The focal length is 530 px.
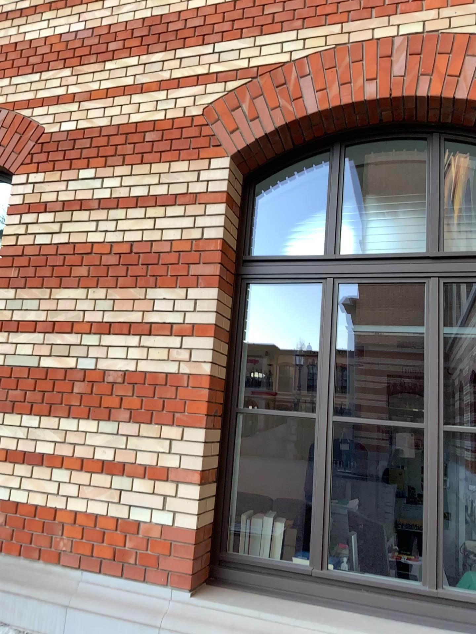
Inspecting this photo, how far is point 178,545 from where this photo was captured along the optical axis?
2684mm

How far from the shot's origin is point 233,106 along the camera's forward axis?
3.14 metres

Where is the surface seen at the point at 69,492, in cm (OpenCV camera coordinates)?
(-93, 101, 292)

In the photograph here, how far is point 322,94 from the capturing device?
297 centimetres

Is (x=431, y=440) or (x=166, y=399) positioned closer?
(x=431, y=440)

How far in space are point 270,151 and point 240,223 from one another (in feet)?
1.60

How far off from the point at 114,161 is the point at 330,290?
158cm

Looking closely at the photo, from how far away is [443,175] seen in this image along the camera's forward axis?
295 cm

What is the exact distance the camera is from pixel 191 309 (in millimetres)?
2926

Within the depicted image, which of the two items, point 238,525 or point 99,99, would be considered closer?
point 238,525

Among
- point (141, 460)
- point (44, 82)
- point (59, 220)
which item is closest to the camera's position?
point (141, 460)

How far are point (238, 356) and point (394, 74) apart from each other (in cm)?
182

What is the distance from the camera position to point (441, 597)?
2.49m

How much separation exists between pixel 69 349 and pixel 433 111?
8.07ft

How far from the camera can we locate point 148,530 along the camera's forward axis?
2.73 meters

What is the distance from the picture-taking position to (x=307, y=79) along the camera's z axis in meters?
3.03

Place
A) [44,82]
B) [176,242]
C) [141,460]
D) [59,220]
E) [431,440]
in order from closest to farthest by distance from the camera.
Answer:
[431,440] < [141,460] < [176,242] < [59,220] < [44,82]

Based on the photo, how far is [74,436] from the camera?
118 inches

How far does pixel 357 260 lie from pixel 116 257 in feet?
4.64

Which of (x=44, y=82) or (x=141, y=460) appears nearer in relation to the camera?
(x=141, y=460)

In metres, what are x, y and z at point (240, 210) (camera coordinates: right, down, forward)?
(0.02, -0.60, 3.19)

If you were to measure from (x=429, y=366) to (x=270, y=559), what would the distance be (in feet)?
4.73

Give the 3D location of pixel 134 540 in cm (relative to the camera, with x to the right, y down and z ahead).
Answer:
(-54, 120, 274)
